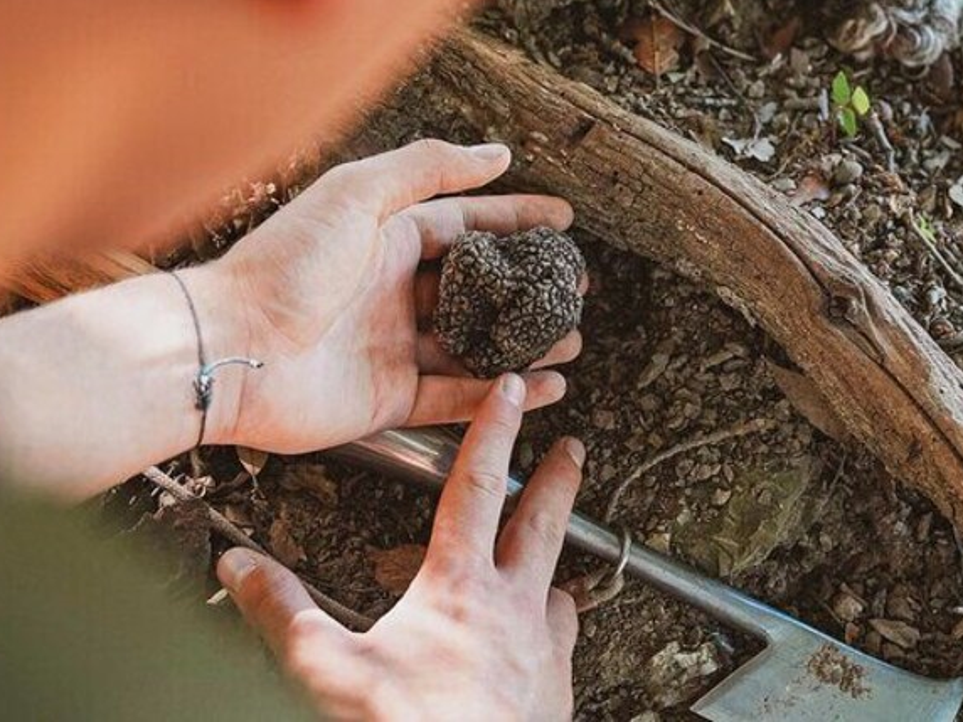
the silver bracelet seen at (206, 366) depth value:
67.2 centimeters
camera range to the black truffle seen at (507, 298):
70.7 centimeters
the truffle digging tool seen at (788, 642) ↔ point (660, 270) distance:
15.9 centimeters
